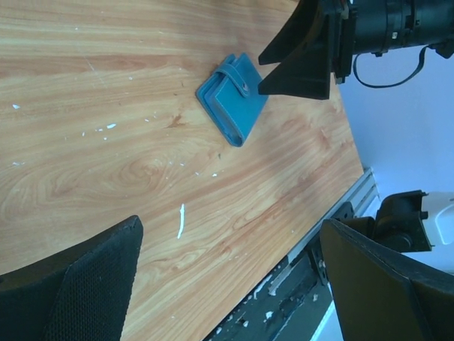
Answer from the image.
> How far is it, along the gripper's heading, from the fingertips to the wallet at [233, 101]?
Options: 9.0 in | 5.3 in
9.0 in
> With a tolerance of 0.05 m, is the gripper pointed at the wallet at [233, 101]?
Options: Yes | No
No
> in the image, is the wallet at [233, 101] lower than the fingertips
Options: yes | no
no
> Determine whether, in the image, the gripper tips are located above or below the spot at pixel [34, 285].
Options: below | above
above
